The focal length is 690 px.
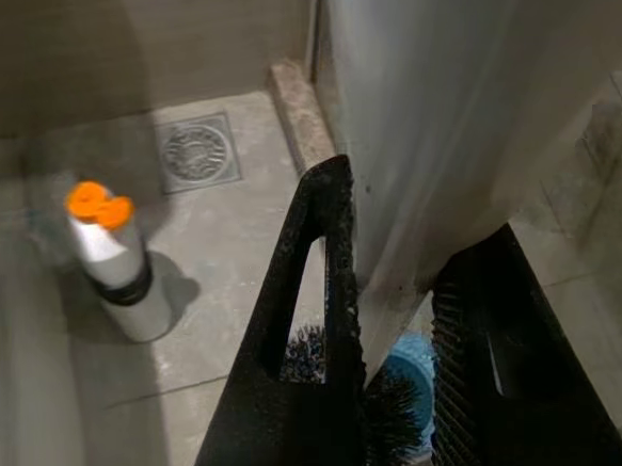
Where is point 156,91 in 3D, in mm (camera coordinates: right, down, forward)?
(-190, -175, 838)

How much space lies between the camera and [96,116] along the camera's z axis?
0.85 meters

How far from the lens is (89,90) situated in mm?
804

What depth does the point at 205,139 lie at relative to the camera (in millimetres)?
873

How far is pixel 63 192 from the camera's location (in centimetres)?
83.1

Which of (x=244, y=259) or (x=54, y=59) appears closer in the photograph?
(x=54, y=59)

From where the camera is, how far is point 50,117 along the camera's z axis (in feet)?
2.72

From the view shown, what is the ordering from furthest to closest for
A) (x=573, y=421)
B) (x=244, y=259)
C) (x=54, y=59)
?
(x=244, y=259), (x=54, y=59), (x=573, y=421)

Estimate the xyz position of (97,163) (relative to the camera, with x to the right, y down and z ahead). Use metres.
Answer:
(-0.264, -0.087, 0.850)

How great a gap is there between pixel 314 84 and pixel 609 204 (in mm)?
401

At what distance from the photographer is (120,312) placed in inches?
26.52

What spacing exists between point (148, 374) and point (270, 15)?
0.42m

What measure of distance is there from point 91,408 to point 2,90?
364 mm

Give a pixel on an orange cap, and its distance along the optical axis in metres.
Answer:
(89, 203), 0.545 metres

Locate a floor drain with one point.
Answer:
(196, 149)

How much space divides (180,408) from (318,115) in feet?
1.23

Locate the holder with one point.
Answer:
(410, 370)

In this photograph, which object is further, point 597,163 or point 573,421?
point 597,163

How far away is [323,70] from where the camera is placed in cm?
83.8

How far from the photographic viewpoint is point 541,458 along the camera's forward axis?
71mm

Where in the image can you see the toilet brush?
[389,427]
